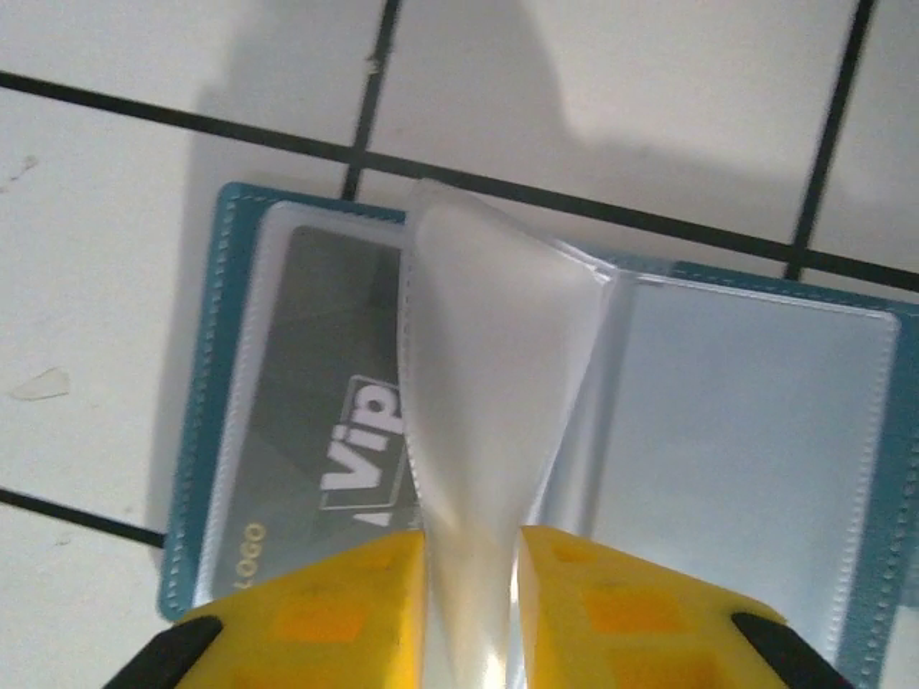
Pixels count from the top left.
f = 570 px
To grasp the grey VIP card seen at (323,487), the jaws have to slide left.
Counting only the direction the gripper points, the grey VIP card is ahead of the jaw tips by 2.9 cm.
